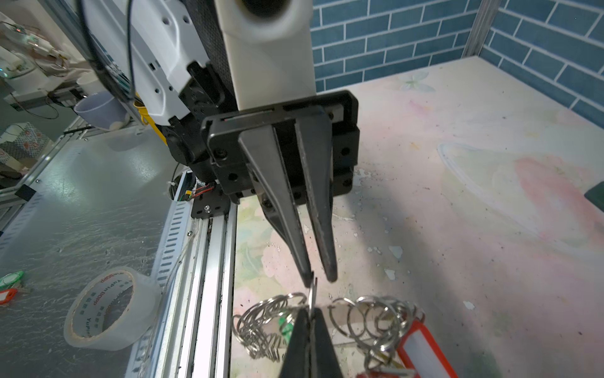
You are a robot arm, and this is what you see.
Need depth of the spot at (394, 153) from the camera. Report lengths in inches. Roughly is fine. approx. 17 in
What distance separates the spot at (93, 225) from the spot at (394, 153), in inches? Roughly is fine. approx. 25 in
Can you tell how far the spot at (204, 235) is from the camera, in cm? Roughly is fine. approx. 38 cm
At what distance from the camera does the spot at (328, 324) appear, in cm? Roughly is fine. approx. 28 cm
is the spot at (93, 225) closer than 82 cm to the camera yes
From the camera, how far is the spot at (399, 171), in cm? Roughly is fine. approx. 41 cm
